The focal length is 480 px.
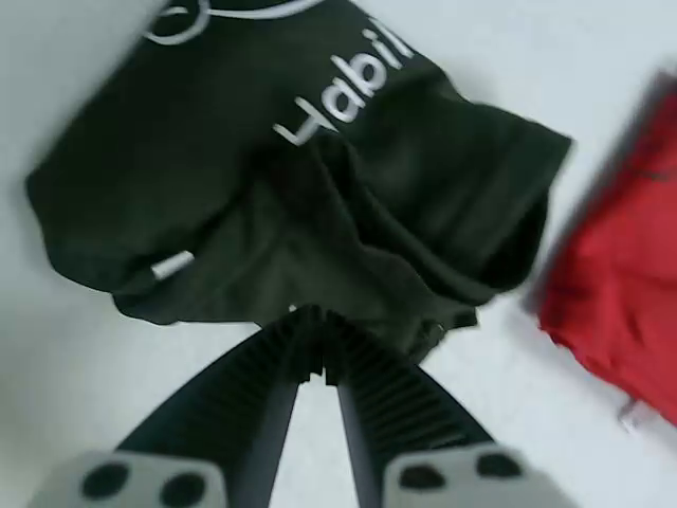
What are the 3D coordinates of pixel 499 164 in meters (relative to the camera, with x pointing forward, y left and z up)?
(0.173, -0.060, 0.030)

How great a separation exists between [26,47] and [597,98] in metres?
0.247

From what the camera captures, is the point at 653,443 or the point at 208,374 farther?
the point at 653,443

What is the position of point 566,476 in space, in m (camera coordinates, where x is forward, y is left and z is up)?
(0.243, -0.118, -0.115)

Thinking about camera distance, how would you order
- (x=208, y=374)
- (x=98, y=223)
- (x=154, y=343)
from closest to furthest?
(x=208, y=374), (x=98, y=223), (x=154, y=343)

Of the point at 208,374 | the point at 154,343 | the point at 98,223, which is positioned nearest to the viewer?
the point at 208,374

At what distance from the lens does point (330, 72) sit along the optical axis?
18.4cm

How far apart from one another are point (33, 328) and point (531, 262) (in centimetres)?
20.2

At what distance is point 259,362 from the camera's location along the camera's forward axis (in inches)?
4.26

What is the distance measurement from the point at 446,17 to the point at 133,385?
0.211 metres

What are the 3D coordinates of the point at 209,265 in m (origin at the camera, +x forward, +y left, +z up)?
(0.188, 0.048, -0.007)

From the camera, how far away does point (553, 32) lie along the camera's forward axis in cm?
21.9

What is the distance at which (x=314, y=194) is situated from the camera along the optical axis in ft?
0.611

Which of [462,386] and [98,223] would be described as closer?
[98,223]

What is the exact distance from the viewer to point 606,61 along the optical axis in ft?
0.733

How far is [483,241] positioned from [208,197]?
0.105m

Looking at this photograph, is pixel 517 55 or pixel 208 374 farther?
pixel 517 55

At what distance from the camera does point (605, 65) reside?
8.80 inches

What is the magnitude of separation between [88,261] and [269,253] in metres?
0.067

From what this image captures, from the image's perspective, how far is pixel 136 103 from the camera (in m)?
0.179

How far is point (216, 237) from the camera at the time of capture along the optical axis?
0.188 meters

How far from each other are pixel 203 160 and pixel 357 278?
0.078 metres

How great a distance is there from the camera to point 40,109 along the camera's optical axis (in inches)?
7.64
